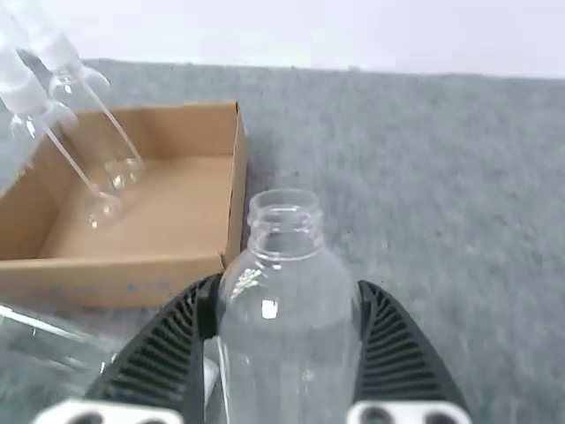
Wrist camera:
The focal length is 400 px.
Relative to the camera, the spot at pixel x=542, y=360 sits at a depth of twenty-one centimetres.
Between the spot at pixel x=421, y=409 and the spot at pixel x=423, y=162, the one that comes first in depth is the spot at pixel x=421, y=409.
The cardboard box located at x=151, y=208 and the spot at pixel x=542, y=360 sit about twenty-seven centimetres from each other.
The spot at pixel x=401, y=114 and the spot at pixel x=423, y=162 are six centimetres apart.
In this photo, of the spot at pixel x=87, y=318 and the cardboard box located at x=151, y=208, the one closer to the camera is the spot at pixel x=87, y=318.
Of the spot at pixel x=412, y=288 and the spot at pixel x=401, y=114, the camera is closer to the spot at pixel x=412, y=288.
